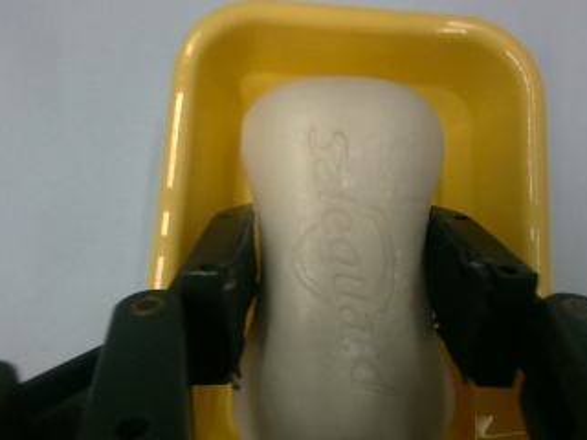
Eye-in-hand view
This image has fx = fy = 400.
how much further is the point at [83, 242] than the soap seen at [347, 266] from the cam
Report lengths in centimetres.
about 5.3 centimetres

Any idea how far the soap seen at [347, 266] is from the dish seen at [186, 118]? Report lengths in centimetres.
about 5.4 centimetres

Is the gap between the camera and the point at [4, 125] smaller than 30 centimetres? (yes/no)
yes

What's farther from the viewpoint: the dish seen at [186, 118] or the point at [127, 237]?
the point at [127, 237]

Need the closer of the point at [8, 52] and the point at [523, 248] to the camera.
the point at [523, 248]

